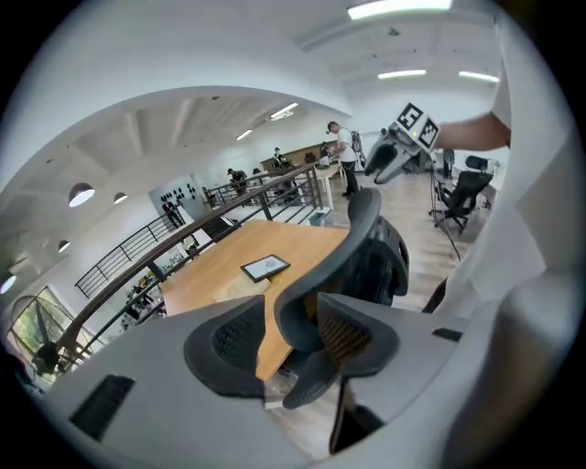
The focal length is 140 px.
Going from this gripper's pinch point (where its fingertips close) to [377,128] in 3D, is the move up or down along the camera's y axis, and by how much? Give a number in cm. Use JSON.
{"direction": "up", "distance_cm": 354.8}

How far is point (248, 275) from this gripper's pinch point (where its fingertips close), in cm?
56.3

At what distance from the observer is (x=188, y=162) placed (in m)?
4.849

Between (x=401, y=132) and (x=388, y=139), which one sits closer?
(x=401, y=132)

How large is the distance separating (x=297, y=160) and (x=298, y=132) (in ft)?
4.059

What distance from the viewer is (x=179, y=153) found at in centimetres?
451.7

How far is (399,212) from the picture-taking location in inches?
81.62

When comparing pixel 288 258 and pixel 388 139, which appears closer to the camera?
pixel 388 139

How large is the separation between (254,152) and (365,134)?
15.088ft

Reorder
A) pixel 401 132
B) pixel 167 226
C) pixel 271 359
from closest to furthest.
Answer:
pixel 401 132
pixel 271 359
pixel 167 226

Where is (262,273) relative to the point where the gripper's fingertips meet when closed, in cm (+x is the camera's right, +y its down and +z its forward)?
(-14.3, 14.4, 51.6)

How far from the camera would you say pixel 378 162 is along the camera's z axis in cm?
30.1

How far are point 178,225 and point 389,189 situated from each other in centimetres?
834.2

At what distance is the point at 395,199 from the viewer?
2.507 m

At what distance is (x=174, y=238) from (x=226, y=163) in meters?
5.984

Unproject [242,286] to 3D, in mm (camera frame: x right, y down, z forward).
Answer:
(-227, 254, 596)

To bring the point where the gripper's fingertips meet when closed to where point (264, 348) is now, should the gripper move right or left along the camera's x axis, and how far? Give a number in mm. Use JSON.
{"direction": "left", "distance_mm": 99}

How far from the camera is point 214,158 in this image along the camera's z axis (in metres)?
5.399

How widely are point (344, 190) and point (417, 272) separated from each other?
306.9cm

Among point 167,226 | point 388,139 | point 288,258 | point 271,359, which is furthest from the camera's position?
point 167,226

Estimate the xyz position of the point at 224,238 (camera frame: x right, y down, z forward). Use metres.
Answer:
(-0.603, 0.064, 1.184)

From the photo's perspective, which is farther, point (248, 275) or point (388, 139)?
point (248, 275)

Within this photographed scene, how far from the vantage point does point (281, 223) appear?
1.163 meters

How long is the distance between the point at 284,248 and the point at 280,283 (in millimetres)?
266

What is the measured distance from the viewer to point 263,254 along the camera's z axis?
0.845 m

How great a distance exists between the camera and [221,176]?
583.3 centimetres

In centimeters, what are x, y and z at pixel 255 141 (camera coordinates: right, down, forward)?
(-159.2, -398.6, 536.1)
